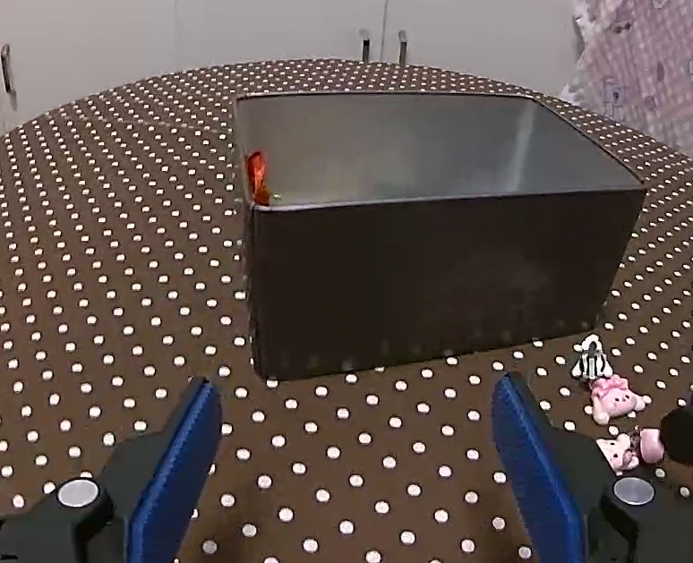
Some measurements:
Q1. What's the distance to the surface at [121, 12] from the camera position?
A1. 828 millimeters

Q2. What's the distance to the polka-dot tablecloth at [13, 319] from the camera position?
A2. 192 millimeters

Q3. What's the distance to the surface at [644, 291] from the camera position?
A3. 236 millimeters

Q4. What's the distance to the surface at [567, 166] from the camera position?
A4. 221 millimeters

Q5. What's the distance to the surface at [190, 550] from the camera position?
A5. 131 millimeters

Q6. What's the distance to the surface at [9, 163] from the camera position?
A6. 292 millimeters

